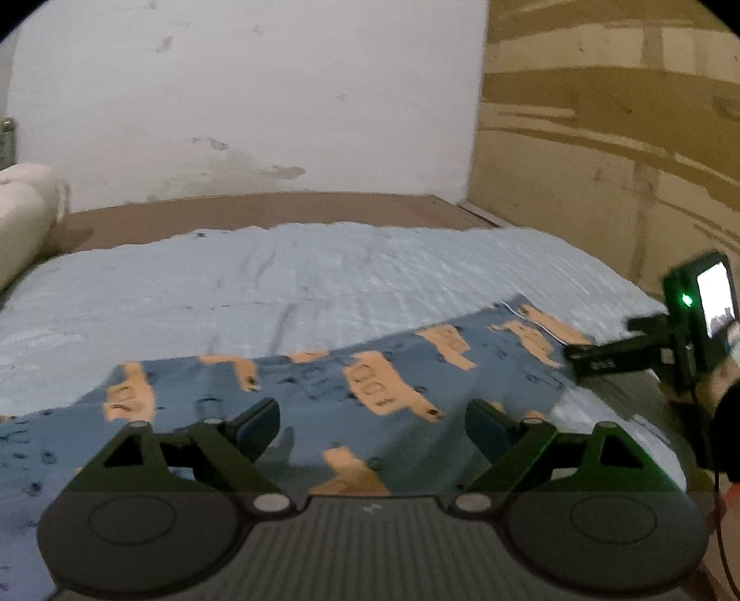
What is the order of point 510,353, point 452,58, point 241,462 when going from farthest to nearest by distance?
1. point 452,58
2. point 510,353
3. point 241,462

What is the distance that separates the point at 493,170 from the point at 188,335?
1.355 meters

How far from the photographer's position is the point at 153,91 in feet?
3.178

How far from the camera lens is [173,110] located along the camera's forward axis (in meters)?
1.047

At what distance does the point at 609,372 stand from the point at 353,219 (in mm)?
851

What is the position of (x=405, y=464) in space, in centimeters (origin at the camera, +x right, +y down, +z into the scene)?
(2.0, 9.1, 20.0)

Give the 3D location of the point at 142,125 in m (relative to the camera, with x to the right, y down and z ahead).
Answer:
(-0.983, -0.827, 1.035)

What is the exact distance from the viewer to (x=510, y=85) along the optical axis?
1.054m

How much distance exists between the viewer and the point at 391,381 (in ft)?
0.903

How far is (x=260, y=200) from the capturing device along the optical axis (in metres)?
1.157

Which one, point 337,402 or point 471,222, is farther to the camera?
point 471,222

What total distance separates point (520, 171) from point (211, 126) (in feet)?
4.090

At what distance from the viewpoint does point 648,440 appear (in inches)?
8.10

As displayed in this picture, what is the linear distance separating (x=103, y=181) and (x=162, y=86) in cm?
50.7

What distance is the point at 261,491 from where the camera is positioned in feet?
0.209

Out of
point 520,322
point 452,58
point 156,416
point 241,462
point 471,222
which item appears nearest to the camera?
point 241,462

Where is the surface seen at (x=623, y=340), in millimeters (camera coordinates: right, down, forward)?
(215, 19, 236)

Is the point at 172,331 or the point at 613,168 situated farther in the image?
the point at 613,168

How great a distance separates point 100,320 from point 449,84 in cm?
155.5

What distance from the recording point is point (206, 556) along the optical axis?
4.0 cm

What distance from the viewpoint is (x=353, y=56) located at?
110.9cm

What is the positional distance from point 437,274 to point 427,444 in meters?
0.312

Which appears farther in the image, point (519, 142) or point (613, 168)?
point (519, 142)
